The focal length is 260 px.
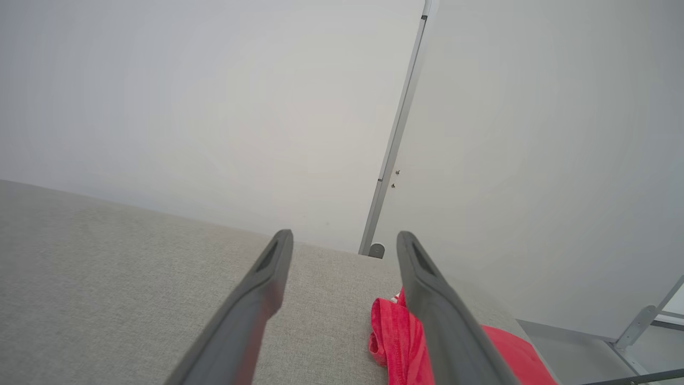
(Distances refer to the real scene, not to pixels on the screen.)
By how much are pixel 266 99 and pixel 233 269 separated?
12.40 inches

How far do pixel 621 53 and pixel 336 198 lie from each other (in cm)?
68.4

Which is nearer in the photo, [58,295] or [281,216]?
[58,295]

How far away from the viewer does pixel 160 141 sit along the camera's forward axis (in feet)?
1.693

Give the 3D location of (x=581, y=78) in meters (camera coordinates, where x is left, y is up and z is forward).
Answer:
(-0.512, 0.244, 0.541)

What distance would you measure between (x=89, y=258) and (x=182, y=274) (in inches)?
4.64

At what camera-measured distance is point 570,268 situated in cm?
71.3

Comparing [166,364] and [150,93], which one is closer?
[166,364]

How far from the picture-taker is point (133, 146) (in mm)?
517

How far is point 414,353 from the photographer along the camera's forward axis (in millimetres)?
255

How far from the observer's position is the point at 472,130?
1.887 feet

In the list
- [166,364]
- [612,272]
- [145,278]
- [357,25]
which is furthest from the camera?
[612,272]

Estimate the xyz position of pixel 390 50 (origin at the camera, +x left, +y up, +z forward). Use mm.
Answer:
(-87, 258, 475)

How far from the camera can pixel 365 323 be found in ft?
1.031

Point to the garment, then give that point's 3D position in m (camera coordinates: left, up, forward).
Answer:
(393, 333), at (-0.053, -0.147, 0.271)

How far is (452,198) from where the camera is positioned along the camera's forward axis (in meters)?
0.632

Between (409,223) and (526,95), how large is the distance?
1.229 feet

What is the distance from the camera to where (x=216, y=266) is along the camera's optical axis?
353 mm
